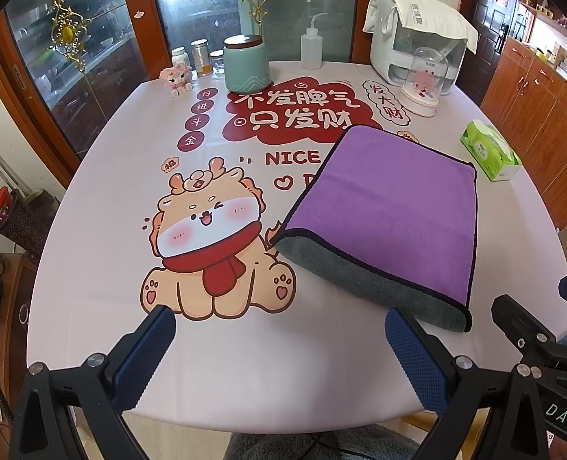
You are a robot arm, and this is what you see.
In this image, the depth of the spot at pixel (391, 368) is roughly 243 millimeters.
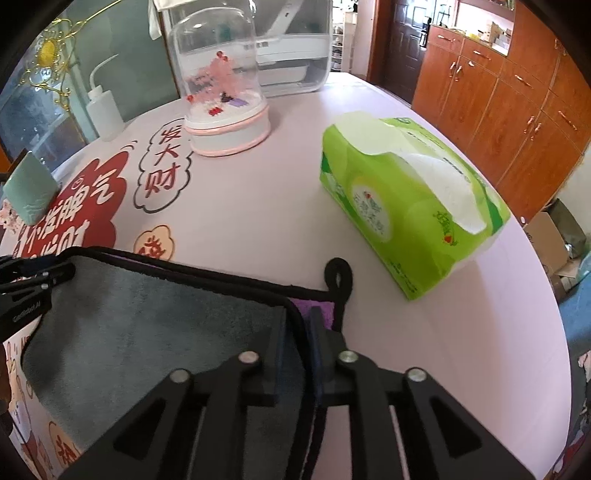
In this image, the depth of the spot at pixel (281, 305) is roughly 132 millimeters.
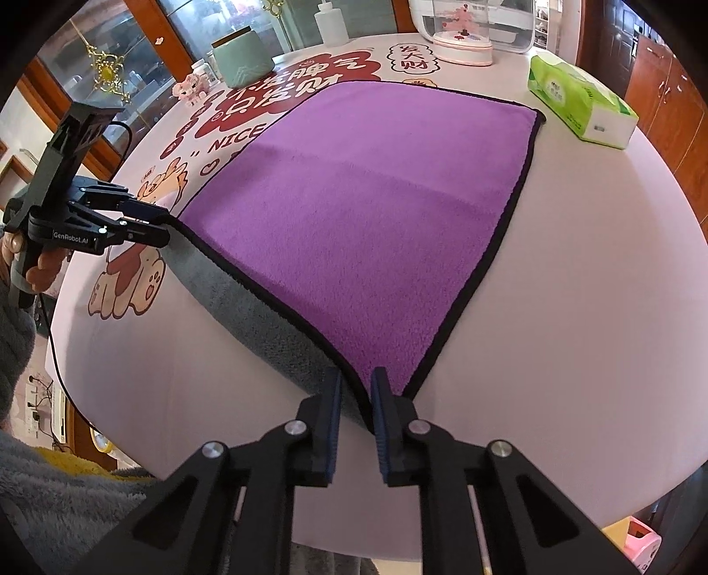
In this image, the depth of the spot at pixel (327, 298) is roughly 167 millimeters.
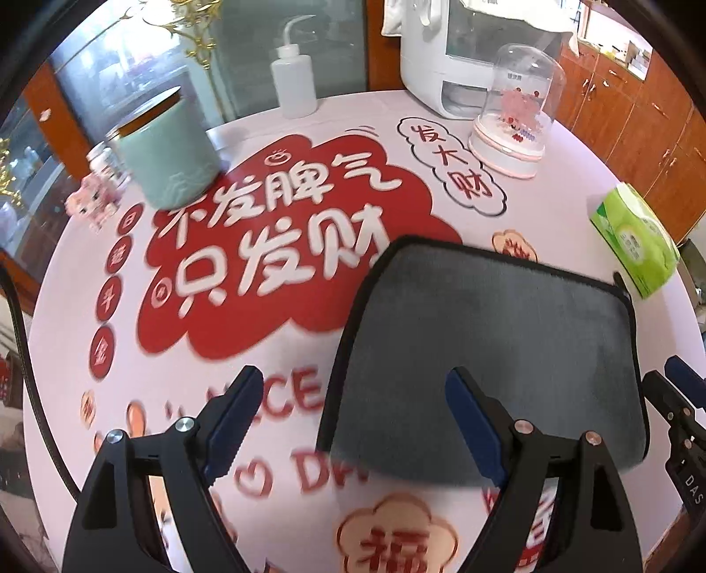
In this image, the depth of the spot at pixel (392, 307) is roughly 190 millimeters.
